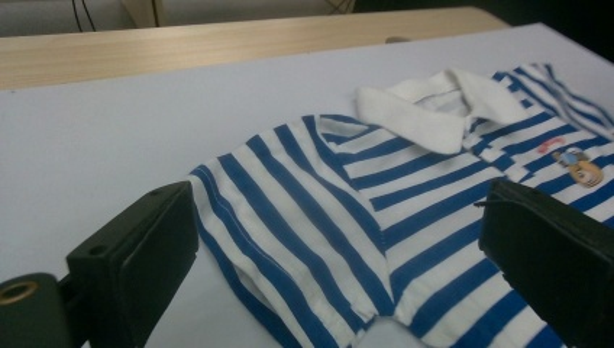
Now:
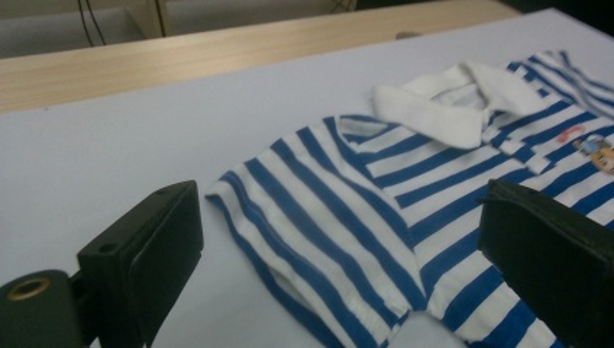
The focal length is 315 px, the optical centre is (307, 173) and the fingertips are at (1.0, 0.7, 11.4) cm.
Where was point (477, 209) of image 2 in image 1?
[453, 215]
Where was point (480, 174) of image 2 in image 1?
[459, 180]
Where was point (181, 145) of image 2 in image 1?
[155, 137]
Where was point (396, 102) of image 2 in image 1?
[378, 104]
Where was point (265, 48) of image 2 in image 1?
[255, 44]
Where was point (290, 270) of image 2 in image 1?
[255, 269]
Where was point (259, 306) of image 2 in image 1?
[220, 305]
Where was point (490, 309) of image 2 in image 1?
[457, 317]
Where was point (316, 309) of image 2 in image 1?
[278, 310]
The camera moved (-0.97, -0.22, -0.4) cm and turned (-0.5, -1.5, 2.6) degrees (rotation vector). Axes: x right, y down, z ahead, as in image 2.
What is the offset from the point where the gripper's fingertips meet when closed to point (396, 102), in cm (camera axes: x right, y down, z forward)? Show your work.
Same point in image 1: (378, 104)
Lens distortion: small
Corrected for the turn = (378, 104) rotated by (0.5, 1.5, -2.6) degrees = (384, 97)
Parallax in x = 384 − 396 = -12 px
Pixels from centre = 384 − 307 = 77 px
Depth = (focal length × move right − pixels from centre × move ahead) / parallax = (315 × (-0.97) − 77 × (-0.4)) / (-12) = (-305.55 − (-30.8)) / (-12) = -274.75 / (-12) = 22.9 cm
Right of the camera = (x − centre x) × depth / focal length = (396 − 307) × 22.9 / 315 = 6.5 cm
Down from the camera = (y − centre y) × depth / focal length = (102 − 173) × 22.9 / 315 = -5.2 cm
From the fingertips = (right, down, depth) − fingertips = (6.5, -5.2, 22.9) − (1.0, 0.7, 11.4) = (5.5, -5.9, 11.5) cm
If I closed now, would that point be between the fingertips? no
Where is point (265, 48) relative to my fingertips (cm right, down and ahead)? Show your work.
Same point in image 1: (255, 44)
Lens distortion: small
Corrected for the turn = (255, 44) rotated by (0.5, 1.5, -2.6) degrees = (257, 44)
Parallax in x = 257 − 265 = -8 px, too small to triangulate
Estimated depth ≈ 30.7 cm
Right of the camera = (x − centre x) × depth / focal length = (265 − 307) × 30.7 / 315 = -4.1 cm
Down from the camera = (y − centre y) × depth / focal length = (48 − 173) × 30.7 / 315 = -12.2 cm
From the fingertips = (right, down, depth) − fingertips = (-4.1, -12.2, 30.7) − (1.0, 0.7, 11.4) = (-5.1, -12.9, 19.3) cm
If I closed now, would that point be between the fingertips? no
